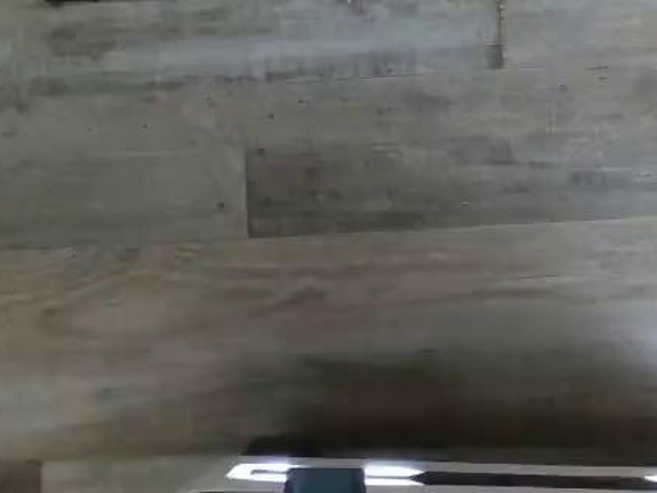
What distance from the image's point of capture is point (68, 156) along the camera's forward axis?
0.888m

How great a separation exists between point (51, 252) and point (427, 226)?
0.350 meters

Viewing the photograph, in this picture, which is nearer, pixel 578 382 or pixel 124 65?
pixel 578 382

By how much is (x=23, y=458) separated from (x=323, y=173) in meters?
0.380

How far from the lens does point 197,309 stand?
34.17 inches

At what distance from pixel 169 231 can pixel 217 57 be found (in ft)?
0.547

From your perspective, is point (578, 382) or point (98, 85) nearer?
point (578, 382)

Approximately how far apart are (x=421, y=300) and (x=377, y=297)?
1.55 inches

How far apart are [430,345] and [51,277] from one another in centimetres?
35.7

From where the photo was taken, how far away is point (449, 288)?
0.834 m

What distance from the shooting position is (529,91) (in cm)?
82.9

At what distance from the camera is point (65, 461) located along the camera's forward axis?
88.1 centimetres

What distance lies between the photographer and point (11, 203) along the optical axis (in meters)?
0.894

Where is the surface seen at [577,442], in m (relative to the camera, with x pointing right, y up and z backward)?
(0.219, -0.173, -0.816)

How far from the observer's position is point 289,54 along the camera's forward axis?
0.861 m

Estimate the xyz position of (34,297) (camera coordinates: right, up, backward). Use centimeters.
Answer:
(-27.2, -4.7, -88.9)

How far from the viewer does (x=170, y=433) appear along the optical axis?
2.849 feet

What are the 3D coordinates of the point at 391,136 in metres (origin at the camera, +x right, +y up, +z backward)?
(0.058, 0.100, -0.845)

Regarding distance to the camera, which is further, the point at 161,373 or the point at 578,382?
the point at 161,373

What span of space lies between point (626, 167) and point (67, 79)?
52.2cm

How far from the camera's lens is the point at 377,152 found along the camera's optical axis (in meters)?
0.847
